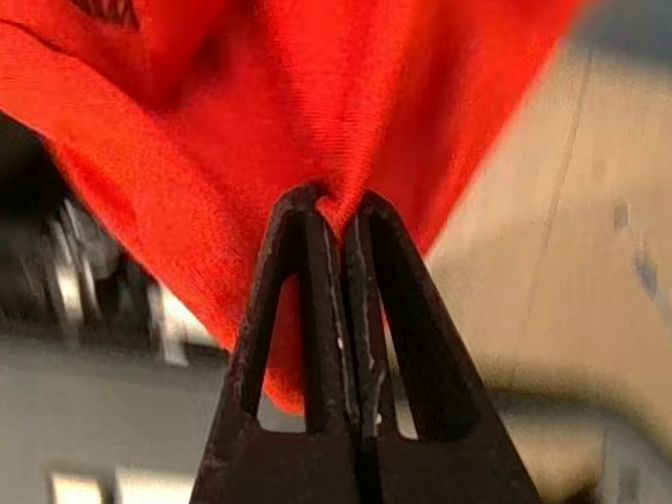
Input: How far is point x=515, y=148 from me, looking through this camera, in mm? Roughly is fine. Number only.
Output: 764
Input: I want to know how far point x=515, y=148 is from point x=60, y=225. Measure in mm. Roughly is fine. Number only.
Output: 450
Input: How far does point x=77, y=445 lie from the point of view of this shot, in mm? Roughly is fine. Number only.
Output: 237
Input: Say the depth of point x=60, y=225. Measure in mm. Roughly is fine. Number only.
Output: 578
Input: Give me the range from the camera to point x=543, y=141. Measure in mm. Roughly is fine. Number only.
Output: 747
